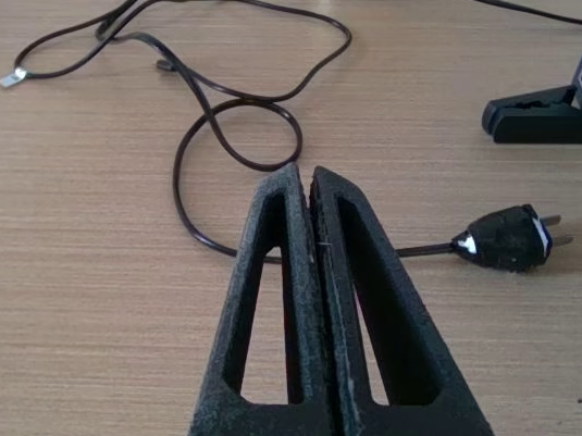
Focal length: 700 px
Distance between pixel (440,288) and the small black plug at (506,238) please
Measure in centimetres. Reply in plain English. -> 3.8 cm
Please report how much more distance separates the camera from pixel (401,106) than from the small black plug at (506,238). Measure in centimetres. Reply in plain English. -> 9.5 cm, approximately.
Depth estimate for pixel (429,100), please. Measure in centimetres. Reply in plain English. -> The depth is 42.6 cm.
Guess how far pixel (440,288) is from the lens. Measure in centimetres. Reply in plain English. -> Depth: 33.5 cm.
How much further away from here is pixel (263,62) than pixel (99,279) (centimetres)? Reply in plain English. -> Something like 12.0 cm.
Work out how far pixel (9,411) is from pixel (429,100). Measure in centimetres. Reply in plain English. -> Best guess: 28.8 cm.
